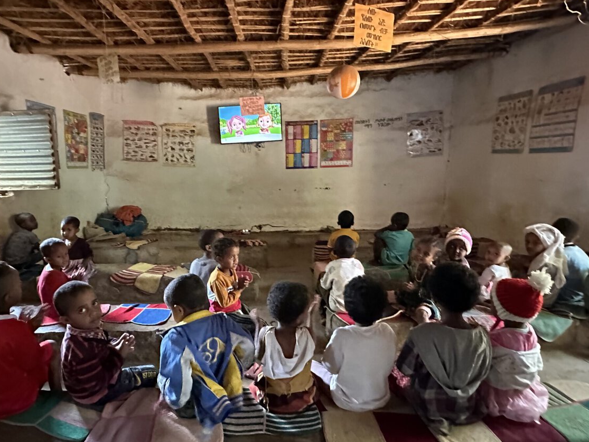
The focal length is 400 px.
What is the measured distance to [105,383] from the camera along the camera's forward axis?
2021mm

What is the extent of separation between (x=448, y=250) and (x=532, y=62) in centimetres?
339

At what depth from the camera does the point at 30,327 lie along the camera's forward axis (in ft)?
6.58

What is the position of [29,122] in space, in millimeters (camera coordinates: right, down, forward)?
(-2946, -1093, 4155)

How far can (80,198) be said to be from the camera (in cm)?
566

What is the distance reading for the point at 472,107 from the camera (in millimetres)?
6568

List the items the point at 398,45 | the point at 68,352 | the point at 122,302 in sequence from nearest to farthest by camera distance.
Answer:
the point at 68,352
the point at 122,302
the point at 398,45

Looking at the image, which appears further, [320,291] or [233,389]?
[320,291]

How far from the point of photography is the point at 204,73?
5954 mm

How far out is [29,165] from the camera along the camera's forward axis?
4.22m

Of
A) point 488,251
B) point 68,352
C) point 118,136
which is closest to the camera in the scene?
point 68,352

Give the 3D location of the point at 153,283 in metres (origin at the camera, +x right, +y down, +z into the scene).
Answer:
(-1.56, 0.69, 4.23)

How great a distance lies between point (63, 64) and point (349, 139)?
4.64 meters

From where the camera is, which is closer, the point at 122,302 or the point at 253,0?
the point at 253,0

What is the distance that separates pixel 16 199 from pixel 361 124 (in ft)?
17.8

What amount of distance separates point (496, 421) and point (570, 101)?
4.02 m

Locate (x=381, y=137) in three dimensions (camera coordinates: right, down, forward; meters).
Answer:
(1.50, -1.47, 7.23)

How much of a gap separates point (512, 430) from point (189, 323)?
5.31ft

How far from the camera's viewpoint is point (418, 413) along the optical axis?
6.85ft

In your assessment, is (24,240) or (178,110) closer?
(24,240)

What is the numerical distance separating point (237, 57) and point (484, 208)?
4.23 metres

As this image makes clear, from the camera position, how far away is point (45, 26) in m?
3.92

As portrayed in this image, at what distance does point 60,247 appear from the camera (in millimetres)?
3001
